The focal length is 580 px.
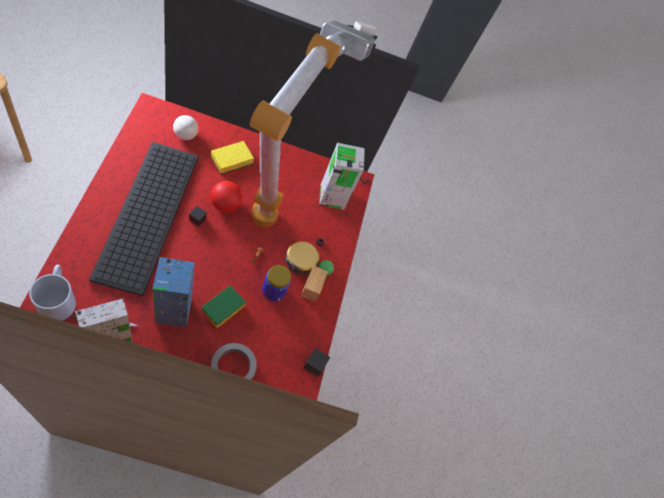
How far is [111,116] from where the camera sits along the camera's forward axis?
8.456 feet

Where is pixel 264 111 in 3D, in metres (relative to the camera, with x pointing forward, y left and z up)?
(1.051, 0.122, 0.247)

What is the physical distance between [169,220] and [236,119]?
61.8 centimetres

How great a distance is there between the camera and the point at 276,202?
58.05 inches

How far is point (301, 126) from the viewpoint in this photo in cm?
193.8

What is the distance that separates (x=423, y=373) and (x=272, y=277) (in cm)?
118.0

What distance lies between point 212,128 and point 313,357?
73.3 cm

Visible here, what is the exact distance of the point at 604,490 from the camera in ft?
7.628

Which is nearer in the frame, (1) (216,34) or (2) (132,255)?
(2) (132,255)

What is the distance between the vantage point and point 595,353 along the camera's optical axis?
8.563 ft

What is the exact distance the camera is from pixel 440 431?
2275mm

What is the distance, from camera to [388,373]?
7.653 ft

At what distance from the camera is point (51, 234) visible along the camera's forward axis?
7.434ft

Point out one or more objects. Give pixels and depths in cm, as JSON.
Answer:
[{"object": "block", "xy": [314, 284], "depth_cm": 146.8}, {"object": "cube", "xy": [197, 216], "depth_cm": 150.1}, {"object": "jar", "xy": [276, 283], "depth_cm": 139.7}, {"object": "sponge", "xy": [223, 306], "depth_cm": 141.1}]

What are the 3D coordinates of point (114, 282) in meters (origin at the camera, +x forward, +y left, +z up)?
(1.386, 0.515, -0.080)

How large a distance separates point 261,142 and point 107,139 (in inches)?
64.34

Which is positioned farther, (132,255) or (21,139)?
(21,139)

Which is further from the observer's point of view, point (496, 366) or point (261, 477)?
point (496, 366)
